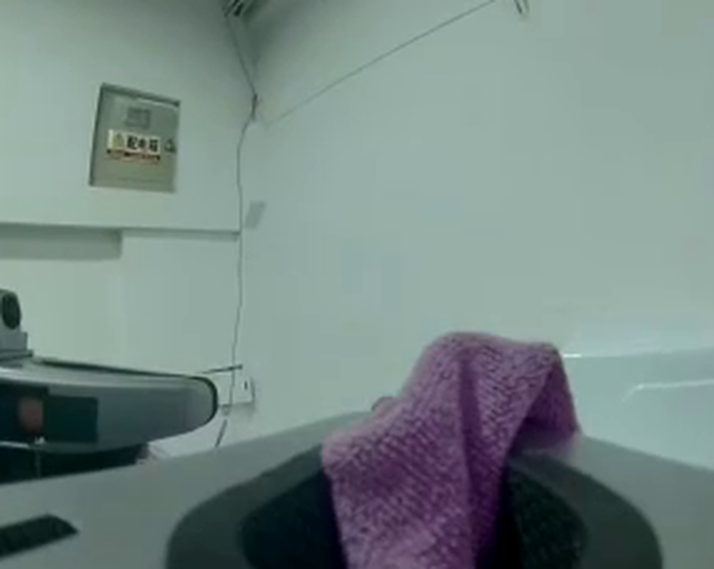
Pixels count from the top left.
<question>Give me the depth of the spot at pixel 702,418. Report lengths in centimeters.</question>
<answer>31cm</answer>
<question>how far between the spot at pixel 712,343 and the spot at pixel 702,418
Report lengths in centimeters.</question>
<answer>9cm</answer>
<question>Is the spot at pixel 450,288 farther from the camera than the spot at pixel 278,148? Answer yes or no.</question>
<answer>no</answer>
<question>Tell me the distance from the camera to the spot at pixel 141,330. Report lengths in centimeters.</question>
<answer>190cm</answer>
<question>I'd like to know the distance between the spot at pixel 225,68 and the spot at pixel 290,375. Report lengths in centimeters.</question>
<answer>192cm</answer>
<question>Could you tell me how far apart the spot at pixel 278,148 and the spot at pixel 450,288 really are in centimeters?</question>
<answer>134cm</answer>
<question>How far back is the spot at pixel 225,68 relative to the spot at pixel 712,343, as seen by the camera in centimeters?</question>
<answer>183cm</answer>
